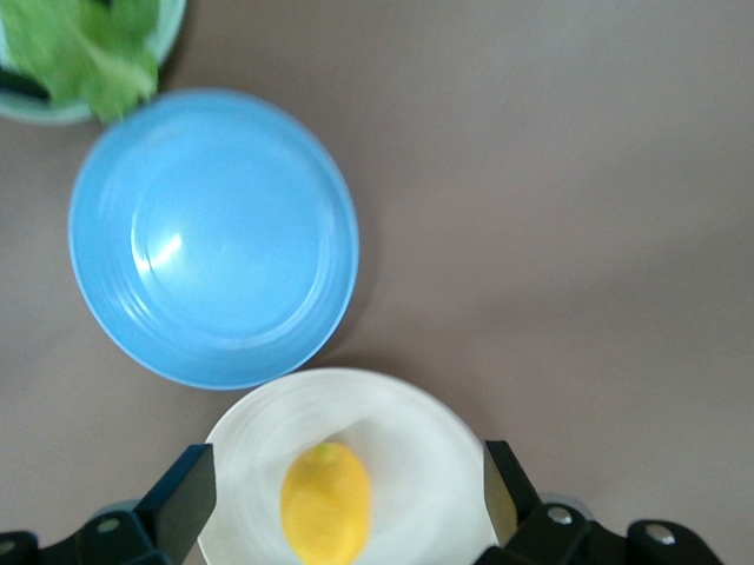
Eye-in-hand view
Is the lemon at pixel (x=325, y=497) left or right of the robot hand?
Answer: left
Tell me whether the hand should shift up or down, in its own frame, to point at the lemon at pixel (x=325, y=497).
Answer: down
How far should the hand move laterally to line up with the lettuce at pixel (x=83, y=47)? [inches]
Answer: left 6.6 in
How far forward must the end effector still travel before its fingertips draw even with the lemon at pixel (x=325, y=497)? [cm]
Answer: 11.7 cm
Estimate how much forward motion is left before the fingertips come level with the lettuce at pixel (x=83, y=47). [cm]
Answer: 13.5 cm
